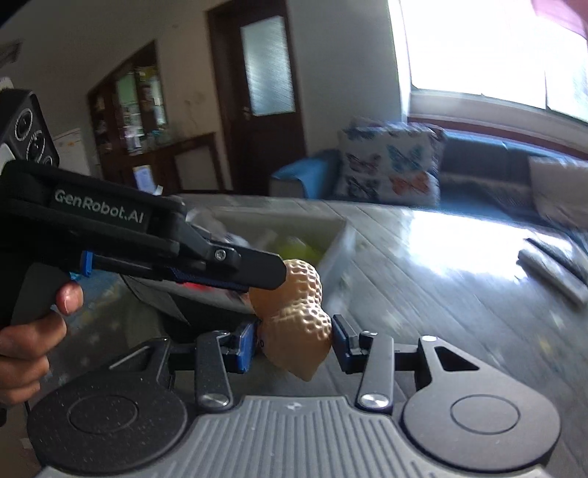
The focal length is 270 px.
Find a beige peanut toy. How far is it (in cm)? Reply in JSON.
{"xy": [294, 327], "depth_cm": 12.0}
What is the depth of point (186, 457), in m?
0.04
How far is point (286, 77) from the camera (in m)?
2.14
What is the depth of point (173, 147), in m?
2.10
